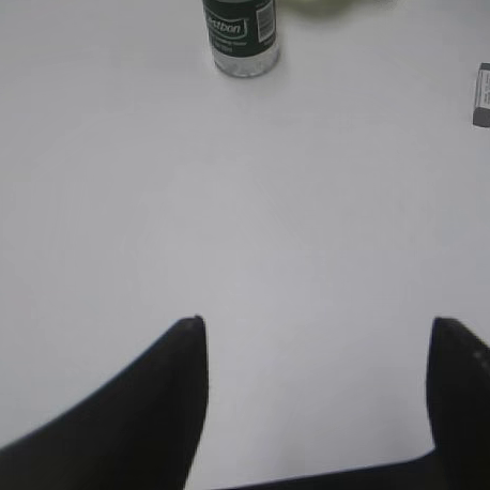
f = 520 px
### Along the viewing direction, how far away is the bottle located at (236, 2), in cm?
Looks like 39.7 cm.

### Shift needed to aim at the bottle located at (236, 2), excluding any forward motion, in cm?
Adjust 5.6 cm to the left and 8.2 cm up.

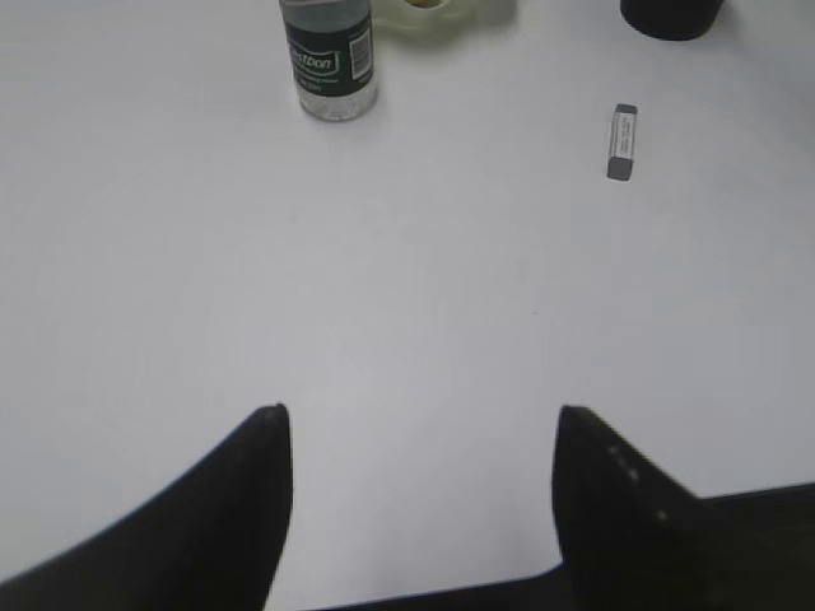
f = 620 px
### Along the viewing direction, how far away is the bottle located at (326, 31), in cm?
Looks like 39.7 cm.

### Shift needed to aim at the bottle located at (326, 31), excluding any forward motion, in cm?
Adjust 5.6 cm to the left and 8.2 cm up.

